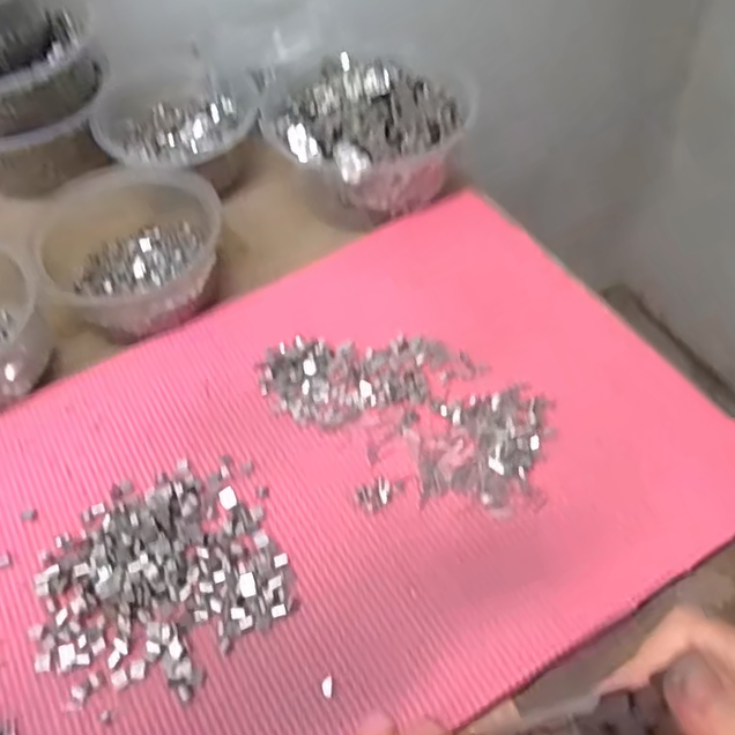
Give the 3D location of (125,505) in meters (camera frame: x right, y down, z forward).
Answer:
(-0.123, 0.070, 0.369)

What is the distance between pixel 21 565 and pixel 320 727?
0.166 m

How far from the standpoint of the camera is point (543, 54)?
1.007m

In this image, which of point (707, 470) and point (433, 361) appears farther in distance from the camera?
point (433, 361)

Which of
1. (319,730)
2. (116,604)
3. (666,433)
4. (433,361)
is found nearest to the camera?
(319,730)

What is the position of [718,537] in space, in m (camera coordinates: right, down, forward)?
(0.166, 0.081, 0.342)

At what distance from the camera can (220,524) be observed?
1.179 ft

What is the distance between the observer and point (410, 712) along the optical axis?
30.5cm

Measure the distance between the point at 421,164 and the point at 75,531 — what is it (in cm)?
29.6

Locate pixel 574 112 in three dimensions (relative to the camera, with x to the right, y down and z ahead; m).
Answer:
(0.298, -0.367, 1.042)

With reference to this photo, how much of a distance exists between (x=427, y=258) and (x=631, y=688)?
0.286 meters

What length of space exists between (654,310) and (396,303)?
3.265ft

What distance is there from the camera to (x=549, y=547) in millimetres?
346

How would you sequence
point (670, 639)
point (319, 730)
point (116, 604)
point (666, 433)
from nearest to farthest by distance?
point (670, 639) < point (319, 730) < point (116, 604) < point (666, 433)

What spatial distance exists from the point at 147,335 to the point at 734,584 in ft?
1.128

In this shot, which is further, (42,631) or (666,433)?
(666,433)

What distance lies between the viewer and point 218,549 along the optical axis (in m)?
0.351

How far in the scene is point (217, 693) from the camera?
12.44 inches

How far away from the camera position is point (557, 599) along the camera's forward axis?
1.087 ft

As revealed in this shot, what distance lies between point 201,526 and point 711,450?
26.0 cm

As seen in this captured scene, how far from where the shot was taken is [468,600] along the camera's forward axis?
0.334 m

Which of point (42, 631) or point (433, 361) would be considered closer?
point (42, 631)

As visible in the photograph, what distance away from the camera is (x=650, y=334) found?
1322 millimetres
